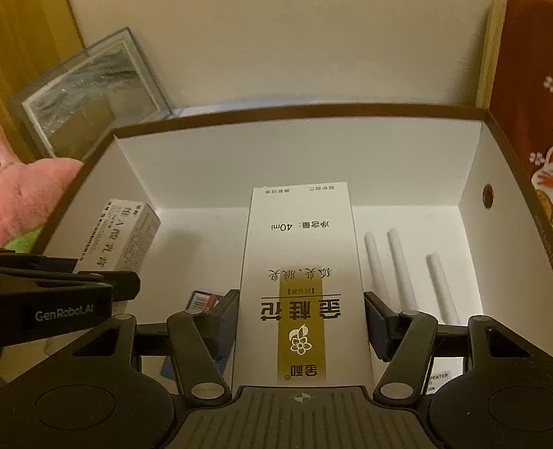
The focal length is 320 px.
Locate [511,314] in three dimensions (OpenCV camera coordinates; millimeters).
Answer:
(159, 63, 171)

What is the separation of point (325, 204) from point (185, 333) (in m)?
0.103

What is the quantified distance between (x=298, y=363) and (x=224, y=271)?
192 millimetres

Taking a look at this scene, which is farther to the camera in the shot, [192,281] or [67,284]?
[192,281]

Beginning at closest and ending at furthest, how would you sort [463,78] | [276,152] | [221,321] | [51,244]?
[221,321], [51,244], [276,152], [463,78]

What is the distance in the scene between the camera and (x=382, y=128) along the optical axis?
238 mm

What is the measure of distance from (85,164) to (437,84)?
0.457 m

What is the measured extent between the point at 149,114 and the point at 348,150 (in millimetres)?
358

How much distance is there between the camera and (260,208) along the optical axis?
0.168 m

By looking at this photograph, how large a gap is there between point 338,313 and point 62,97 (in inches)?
18.75

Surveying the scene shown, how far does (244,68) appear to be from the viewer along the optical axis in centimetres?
44.8

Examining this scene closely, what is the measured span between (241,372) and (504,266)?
0.640 feet

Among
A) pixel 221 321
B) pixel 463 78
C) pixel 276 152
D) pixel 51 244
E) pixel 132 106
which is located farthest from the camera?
pixel 132 106

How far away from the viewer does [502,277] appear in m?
0.191

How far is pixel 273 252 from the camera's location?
0.486 ft

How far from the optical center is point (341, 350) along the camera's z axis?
0.114m

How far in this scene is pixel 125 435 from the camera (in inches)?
1.67

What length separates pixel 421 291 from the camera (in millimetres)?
244

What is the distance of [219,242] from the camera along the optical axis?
0.318m

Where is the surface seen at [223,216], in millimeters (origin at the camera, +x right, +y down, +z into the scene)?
(-56, -8, 338)

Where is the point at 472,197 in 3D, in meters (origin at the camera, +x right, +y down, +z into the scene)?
(0.176, -0.024, 0.252)

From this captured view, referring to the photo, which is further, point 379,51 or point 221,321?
point 379,51

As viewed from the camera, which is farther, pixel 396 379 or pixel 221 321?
pixel 221 321
